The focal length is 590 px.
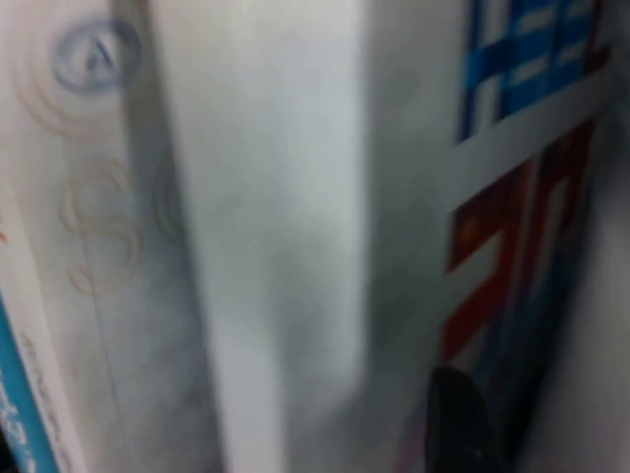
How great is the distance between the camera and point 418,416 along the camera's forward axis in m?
0.144

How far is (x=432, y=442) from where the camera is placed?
8.5 cm

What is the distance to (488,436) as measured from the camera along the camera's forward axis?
3.39 inches

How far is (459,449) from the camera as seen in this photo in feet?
0.269

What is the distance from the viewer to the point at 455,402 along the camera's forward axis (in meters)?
0.095
